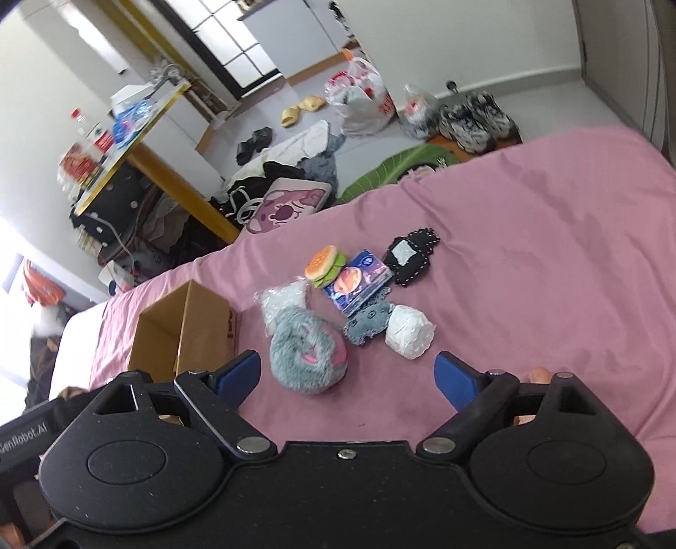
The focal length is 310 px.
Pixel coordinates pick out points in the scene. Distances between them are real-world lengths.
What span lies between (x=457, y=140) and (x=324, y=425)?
995 mm

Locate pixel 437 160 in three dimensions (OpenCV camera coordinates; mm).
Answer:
(307, -403, 985)

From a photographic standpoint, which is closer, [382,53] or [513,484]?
[513,484]

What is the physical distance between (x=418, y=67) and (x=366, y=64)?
24.4 cm

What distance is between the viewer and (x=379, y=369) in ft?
0.952

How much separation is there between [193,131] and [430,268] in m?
2.564

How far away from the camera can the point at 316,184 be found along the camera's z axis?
1110 mm

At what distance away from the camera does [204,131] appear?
2268 mm

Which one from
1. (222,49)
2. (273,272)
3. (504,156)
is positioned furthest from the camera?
(222,49)

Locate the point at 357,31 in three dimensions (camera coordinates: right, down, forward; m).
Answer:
(0.035, -0.863, 0.843)

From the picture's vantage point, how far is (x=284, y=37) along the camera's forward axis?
1.678m

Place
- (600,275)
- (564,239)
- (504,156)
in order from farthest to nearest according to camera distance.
(504,156) > (564,239) > (600,275)

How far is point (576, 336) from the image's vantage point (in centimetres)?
20.7

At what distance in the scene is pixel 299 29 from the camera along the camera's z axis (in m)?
1.634

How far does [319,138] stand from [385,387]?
4.442 feet

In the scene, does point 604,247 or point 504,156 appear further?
point 504,156

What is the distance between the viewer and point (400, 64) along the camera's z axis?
95.8cm

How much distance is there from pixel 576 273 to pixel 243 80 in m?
3.024

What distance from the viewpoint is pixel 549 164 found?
293 mm

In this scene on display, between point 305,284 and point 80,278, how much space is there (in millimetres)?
1441

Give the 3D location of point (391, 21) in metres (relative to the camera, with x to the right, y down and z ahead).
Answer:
(0.151, -0.884, 0.802)

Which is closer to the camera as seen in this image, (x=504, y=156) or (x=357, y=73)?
(x=504, y=156)

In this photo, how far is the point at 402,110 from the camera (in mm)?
1104
